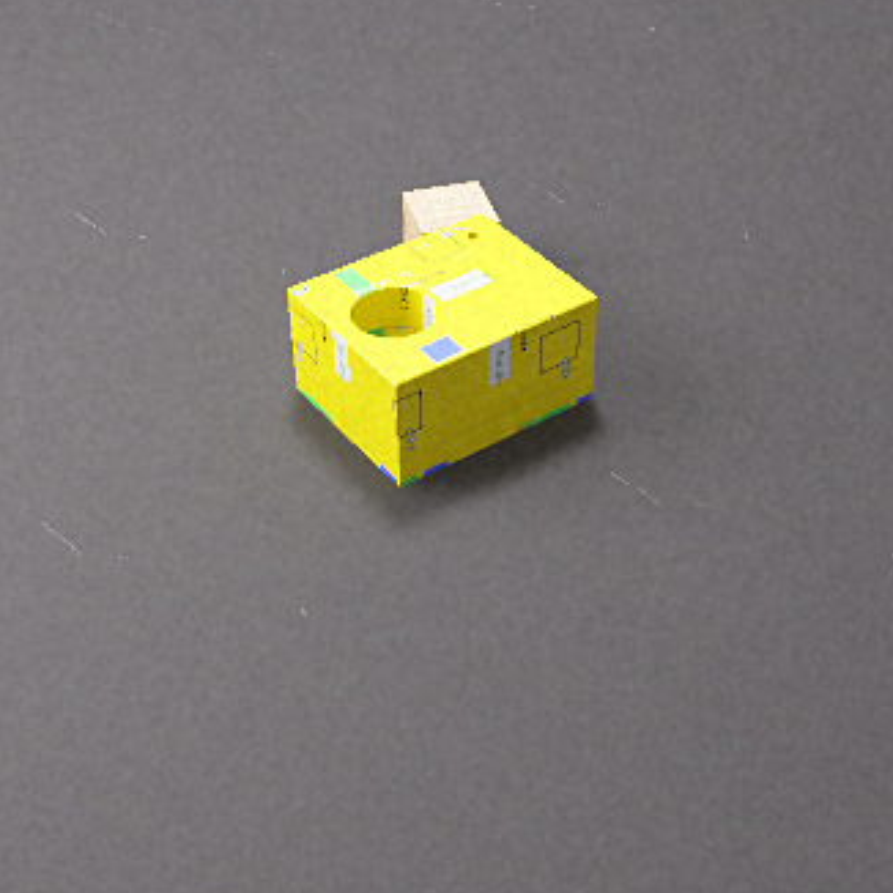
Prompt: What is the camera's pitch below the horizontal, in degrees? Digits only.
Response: 40

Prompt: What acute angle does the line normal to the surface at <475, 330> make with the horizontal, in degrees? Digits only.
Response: 89

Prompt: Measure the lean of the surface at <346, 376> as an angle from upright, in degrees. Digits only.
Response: 0

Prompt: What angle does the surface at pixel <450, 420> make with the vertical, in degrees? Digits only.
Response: 0

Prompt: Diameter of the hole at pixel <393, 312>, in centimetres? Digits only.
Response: 3.5

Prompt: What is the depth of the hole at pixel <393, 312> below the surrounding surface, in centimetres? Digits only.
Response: 1.9

